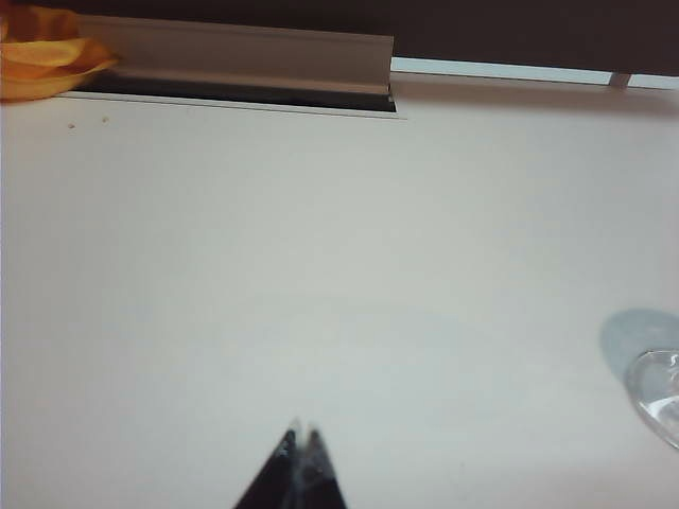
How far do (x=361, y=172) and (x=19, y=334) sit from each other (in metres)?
0.271

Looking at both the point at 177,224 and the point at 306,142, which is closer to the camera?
the point at 177,224

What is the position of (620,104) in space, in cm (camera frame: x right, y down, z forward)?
(33.4, -18.6, 59.5)

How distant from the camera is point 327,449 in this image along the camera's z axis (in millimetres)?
217

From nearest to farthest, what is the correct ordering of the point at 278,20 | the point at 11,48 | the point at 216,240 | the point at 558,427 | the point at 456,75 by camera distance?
the point at 558,427 → the point at 216,240 → the point at 11,48 → the point at 278,20 → the point at 456,75

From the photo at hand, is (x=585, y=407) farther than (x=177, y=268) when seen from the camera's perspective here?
No

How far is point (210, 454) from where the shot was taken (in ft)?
0.694

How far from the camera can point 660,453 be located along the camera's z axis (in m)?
0.226

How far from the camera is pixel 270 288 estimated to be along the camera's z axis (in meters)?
0.296

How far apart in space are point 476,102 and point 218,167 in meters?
0.326

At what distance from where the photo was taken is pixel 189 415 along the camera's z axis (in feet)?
0.740

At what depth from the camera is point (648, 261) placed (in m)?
0.345

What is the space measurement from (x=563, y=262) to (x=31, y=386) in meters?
0.325

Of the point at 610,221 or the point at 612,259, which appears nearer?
the point at 612,259

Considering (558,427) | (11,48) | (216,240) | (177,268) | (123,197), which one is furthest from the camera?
(11,48)

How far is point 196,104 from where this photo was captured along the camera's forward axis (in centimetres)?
50.5

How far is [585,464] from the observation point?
219 millimetres

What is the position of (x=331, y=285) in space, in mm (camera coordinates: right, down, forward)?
(-11, 19, 302)

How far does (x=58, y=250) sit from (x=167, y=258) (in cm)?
6.9

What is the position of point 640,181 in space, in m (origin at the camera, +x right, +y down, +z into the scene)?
(0.265, -0.067, 0.440)

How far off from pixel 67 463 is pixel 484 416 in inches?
7.39

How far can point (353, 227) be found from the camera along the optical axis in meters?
0.354

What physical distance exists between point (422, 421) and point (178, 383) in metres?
0.121
